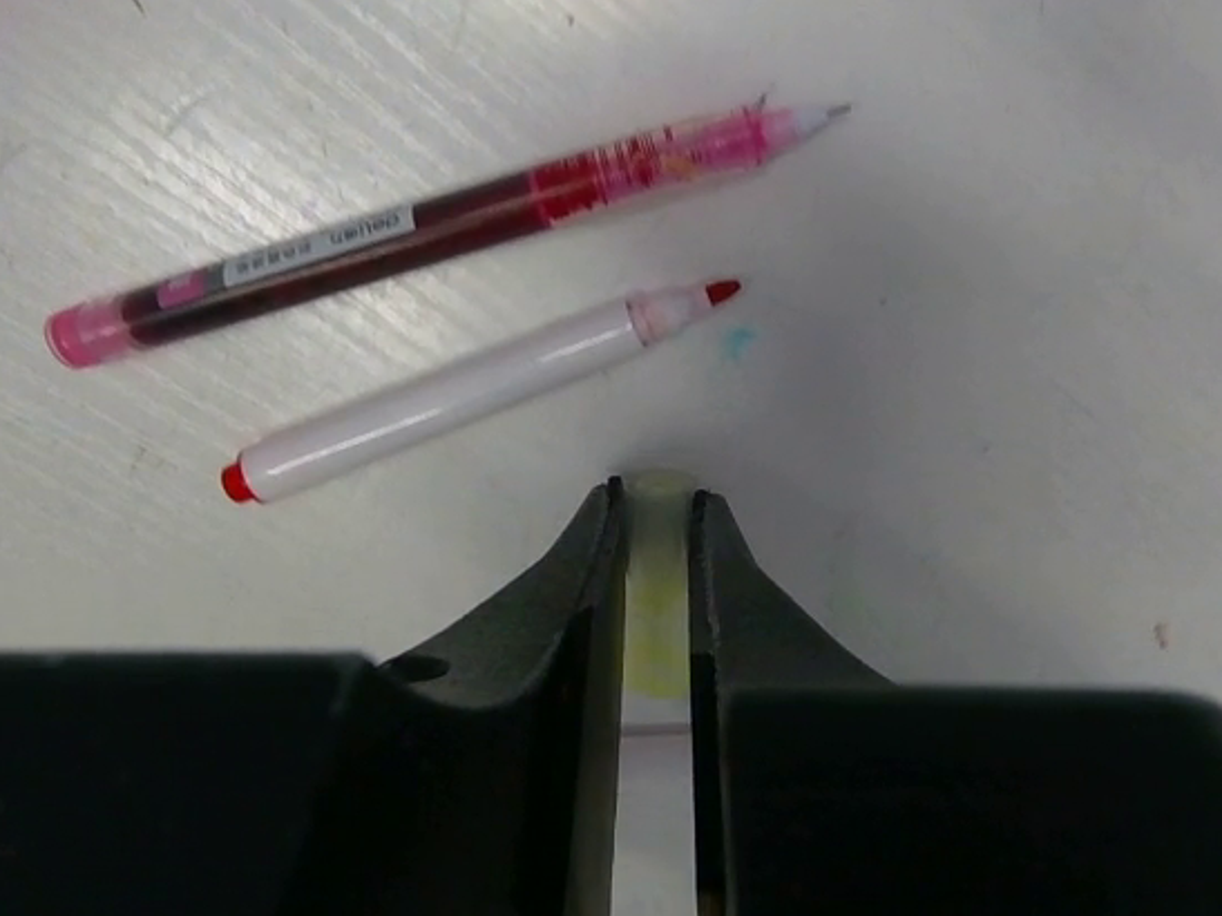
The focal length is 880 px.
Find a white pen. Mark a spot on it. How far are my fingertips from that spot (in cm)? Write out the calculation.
Where the fingertips would meet: pixel (665, 509), depth ≈ 14.9 cm
White pen: pixel (593, 342), depth ≈ 14.2 cm
Forward = object depth − fingertip depth = 14.2 − 14.9 = -0.7 cm
Right of the fingertips ≈ -1.2 cm
Down from the fingertips ≈ -2.8 cm
Distance = √(forward² + right² + down²) = √((-0.7)² + (-1.2)² + (-2.8)²) = 3.1 cm
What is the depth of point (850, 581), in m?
0.161
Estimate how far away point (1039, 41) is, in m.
0.132
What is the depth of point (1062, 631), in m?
0.168
